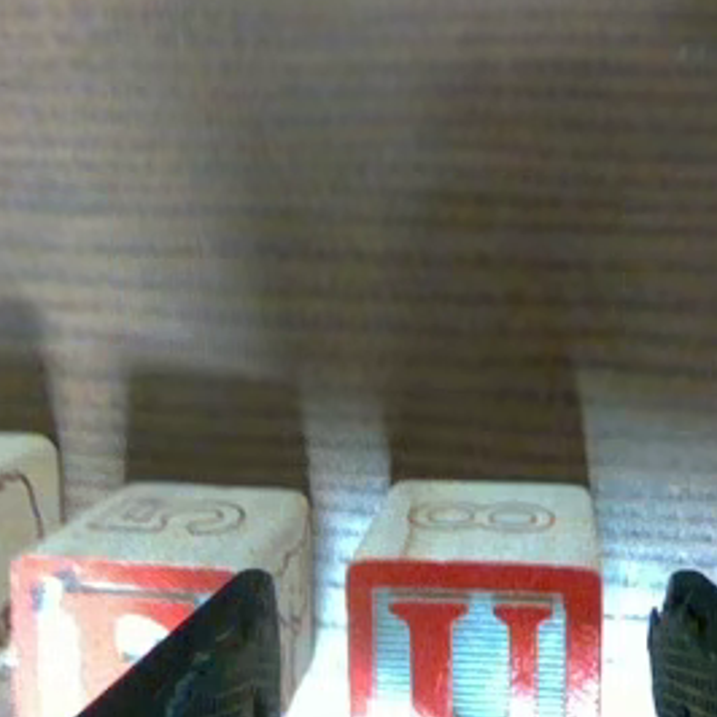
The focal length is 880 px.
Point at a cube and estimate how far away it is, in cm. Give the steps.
Location: (473, 580)
Edges: (350, 623), (600, 630)
Size in the image = sqrt((600 - 350)^2 + (630 - 623)^2) = 250 px
Physical size ≈ 2.7 cm
Distance = focal length * physical size / size in the image = 880 * 2.7 / 250 = 9.5 cm
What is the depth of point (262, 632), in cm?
9.1
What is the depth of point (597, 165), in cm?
12.3
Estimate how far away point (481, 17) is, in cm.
12.3
